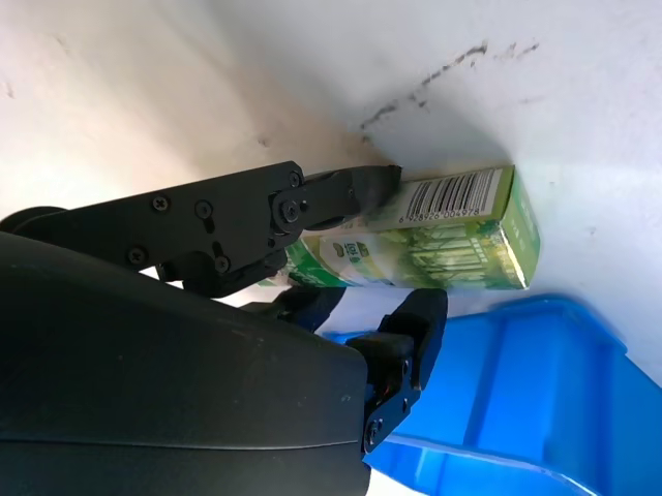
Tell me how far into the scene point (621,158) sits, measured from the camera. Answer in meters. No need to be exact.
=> 0.12 m
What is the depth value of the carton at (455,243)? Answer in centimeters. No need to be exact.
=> 13 cm
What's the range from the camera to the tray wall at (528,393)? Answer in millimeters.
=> 165 mm
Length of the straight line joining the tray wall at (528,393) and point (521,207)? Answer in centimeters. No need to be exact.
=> 8 cm
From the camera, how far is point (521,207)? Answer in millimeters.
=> 133 mm
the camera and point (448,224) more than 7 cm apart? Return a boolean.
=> True
